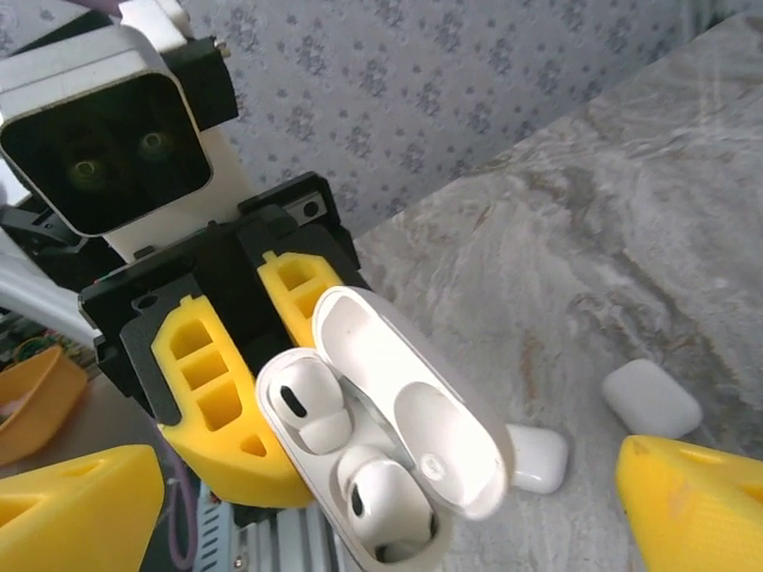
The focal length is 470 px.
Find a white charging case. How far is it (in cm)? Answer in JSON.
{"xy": [411, 408], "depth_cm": 9.9}
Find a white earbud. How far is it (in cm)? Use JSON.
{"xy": [305, 396], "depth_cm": 10.3}
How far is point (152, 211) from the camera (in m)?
0.138
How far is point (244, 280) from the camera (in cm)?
16.8
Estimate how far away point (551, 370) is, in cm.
38.3
